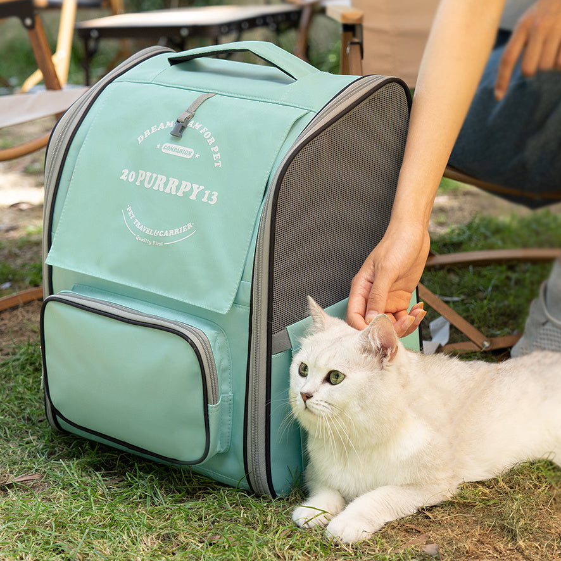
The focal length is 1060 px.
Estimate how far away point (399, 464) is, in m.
1.051
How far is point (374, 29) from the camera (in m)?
1.543
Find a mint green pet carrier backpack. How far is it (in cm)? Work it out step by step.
Position in the image: (206, 247)
Endpoints: (133, 450), (278, 48)
Apparent span = √((278 − 133)² + (450 − 48)²) = 427 px
True span ≈ 42.6 cm
Depth = focal length × true span / apparent span = 1060 × 42.6 / 427 = 105.8 cm
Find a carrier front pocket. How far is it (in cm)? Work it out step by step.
Position in the image: (136, 379)
Endpoints: (41, 326), (229, 427)
Apparent span = √((229 − 41)² + (427 − 326)²) = 213 px
True span ≈ 21.1 cm
Depth = focal length × true span / apparent span = 1060 × 21.1 / 213 = 105.0 cm
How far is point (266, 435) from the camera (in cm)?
104.0
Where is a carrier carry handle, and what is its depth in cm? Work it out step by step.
Position in the image: (256, 50)
Endpoints: (168, 56), (318, 69)
Apparent span = √((318 − 168)² + (69 − 56)²) = 151 px
True span ≈ 15.5 cm
Depth = focal length × true span / apparent span = 1060 × 15.5 / 151 = 108.8 cm
